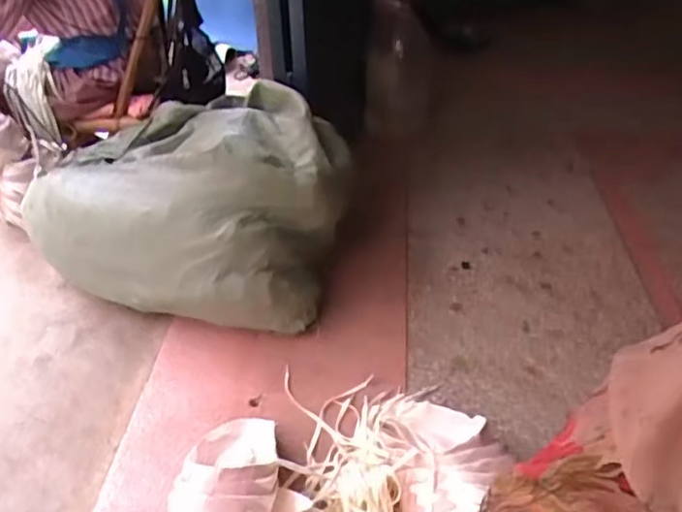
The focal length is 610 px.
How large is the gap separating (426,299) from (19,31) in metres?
1.41

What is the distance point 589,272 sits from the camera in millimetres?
1451

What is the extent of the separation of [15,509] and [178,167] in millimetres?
665

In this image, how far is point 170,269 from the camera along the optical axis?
1.21 meters

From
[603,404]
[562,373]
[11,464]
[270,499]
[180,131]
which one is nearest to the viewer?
[603,404]

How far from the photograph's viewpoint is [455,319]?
4.307 feet

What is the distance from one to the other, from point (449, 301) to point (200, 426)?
0.61m

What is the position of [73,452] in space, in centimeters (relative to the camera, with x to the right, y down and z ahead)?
(-48.8, 35.7, 110.8)

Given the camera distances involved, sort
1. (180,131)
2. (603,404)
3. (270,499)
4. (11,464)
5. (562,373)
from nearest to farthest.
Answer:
(603,404) < (270,499) < (11,464) < (562,373) < (180,131)

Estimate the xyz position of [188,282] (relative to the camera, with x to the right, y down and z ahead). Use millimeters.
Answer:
(-304, 53, 1211)

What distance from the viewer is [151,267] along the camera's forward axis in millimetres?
1210

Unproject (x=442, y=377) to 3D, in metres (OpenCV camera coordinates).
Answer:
(0.200, 0.241, 1.204)

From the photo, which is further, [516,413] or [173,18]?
[173,18]

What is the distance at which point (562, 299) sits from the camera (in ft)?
4.55

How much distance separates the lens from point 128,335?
1.35 metres

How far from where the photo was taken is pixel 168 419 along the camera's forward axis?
1.12 metres

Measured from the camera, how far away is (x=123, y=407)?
1.17 meters

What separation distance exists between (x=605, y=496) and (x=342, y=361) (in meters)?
0.93

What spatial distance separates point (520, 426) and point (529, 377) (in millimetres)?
114

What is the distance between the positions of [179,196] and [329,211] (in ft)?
1.01

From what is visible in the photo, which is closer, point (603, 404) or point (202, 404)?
point (603, 404)

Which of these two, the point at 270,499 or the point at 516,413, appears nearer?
the point at 270,499

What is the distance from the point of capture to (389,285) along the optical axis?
53.80 inches
